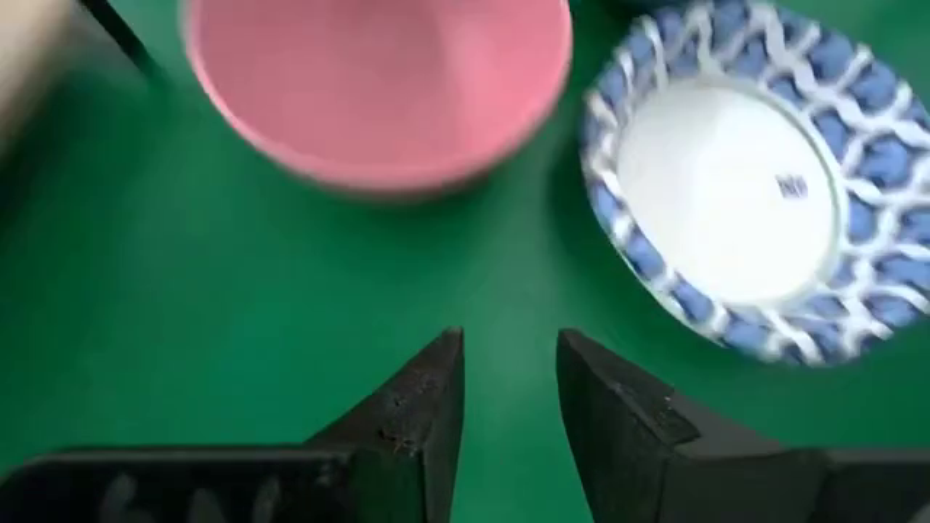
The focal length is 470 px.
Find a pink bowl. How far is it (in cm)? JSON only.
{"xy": [385, 93], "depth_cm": 24.3}
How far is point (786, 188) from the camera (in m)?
0.26
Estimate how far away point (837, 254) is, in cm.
24.8
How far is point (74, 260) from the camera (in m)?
0.22
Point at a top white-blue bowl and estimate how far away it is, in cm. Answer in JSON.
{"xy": [757, 132], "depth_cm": 26.7}
